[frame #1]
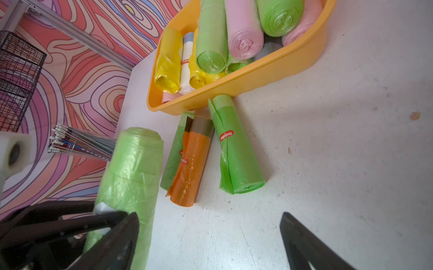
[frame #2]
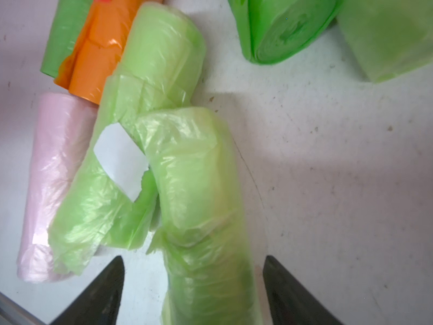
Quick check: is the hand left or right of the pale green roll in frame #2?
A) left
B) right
A)
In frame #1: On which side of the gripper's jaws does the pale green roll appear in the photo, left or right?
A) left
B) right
A)
